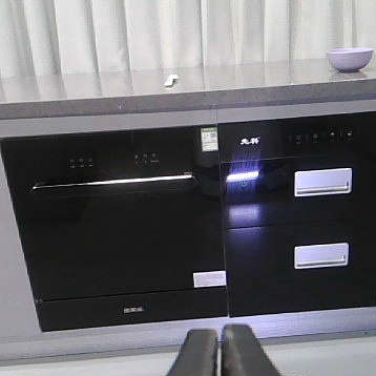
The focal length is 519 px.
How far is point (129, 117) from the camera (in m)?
1.38
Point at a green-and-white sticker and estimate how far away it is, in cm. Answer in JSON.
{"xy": [207, 136], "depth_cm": 140.6}
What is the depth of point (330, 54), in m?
1.49
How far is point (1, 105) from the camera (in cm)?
134.6
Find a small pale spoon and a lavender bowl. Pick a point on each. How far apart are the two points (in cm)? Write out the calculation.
Small pale spoon: at (171, 80), depth ~ 151.2 cm
Lavender bowl: at (349, 59), depth ~ 145.3 cm
Difference across the image ~ 50.3 cm
Depth difference = 151.2 - 145.3 = 5.9 cm
Total distance = sqrt(difference across the image**2 + depth difference**2) = sqrt(50.3**2 + 5.9**2) = 50.6 cm
